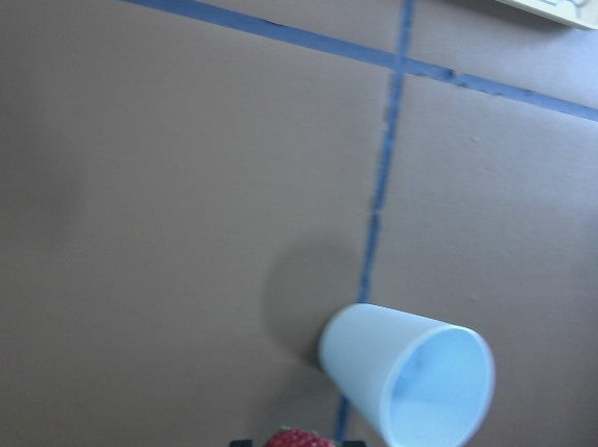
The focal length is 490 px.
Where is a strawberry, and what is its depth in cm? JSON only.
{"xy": [290, 441], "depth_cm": 15.0}
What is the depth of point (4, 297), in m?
0.248
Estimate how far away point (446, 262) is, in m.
0.369
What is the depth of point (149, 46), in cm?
26.5
